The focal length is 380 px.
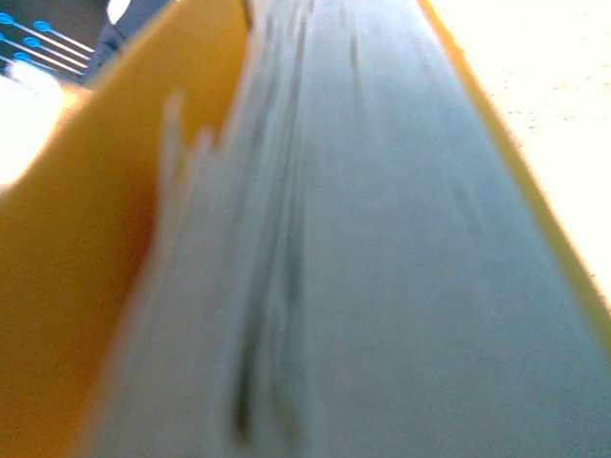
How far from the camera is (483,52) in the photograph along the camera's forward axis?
0.883 feet

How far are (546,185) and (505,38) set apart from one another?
108mm

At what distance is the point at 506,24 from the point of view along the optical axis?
262 mm

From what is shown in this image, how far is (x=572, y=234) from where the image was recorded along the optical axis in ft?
0.742

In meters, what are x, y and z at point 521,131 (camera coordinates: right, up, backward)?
(0.142, 0.064, -0.249)

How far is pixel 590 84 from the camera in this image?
0.230m

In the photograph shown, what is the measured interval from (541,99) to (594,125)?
35mm

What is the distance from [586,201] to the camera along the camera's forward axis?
0.224 m

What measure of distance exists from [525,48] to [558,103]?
46 mm

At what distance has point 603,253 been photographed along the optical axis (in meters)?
0.216

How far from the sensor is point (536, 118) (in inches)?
9.64

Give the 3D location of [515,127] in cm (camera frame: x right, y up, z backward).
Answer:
(14.0, 6.7, -25.1)

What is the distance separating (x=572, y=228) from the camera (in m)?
0.227

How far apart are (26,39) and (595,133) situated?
0.708 meters

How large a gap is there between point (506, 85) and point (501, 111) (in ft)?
0.060

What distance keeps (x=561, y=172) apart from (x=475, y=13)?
0.134 m

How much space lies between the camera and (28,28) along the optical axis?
54.7 cm

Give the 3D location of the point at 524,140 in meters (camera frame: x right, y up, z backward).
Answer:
(0.144, 0.058, -0.247)
